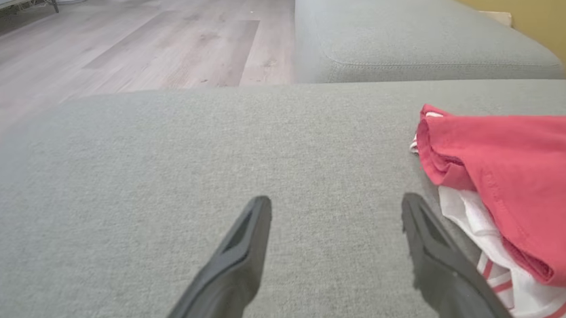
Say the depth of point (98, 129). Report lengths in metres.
~0.372 m
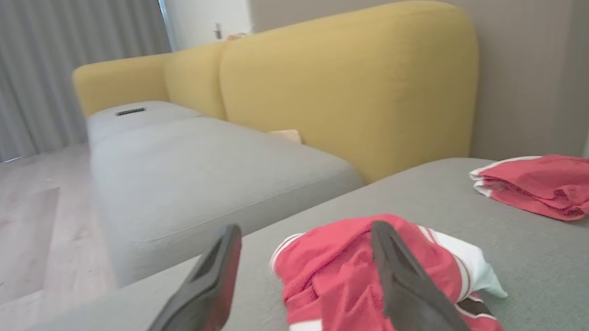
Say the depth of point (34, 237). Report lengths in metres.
~1.398 m
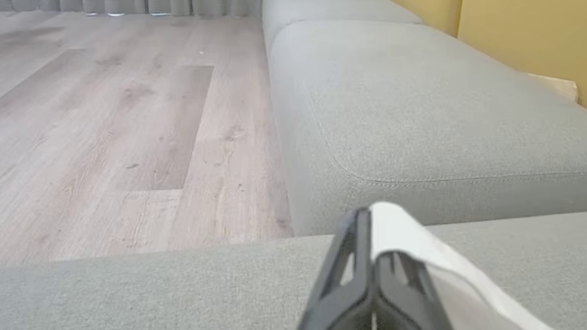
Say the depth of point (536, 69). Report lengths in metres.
~1.109 m
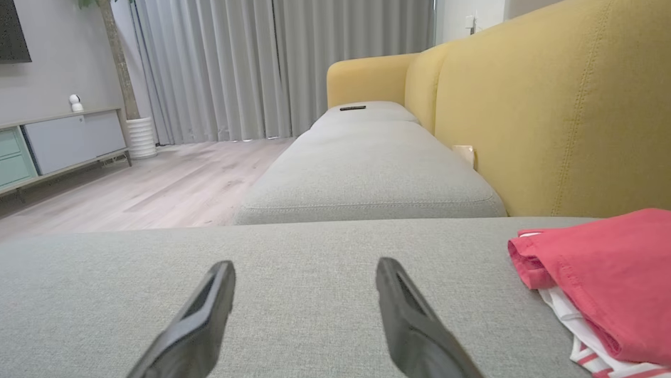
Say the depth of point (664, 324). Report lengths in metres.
~0.228 m
